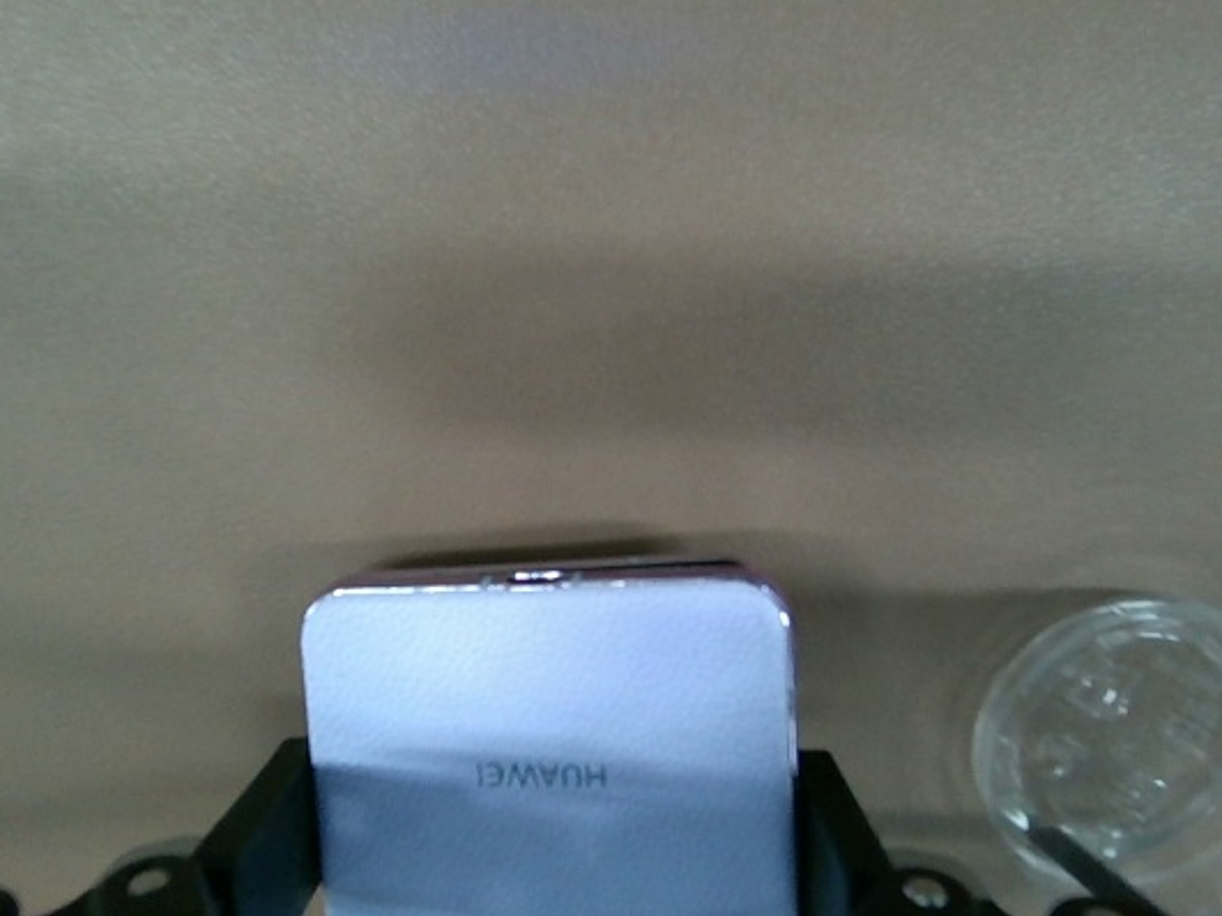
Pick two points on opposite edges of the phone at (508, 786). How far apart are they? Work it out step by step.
Real size ~ 7.1 cm
Edges: (316, 793), (792, 777)
Apparent size = sqrt((792 - 316)**2 + (793 - 777)**2) = 476 px
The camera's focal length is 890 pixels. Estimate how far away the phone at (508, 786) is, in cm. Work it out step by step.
Distance = focal length * real size / apparent size = 890 * 7.1 / 476 = 13.3 cm
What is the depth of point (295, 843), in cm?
13.6
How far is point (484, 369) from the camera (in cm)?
15.2
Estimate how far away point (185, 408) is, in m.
0.15
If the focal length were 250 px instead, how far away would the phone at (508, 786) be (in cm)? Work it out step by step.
Distance = focal length * real size / apparent size = 250 * 7.1 / 476 = 3.7 cm
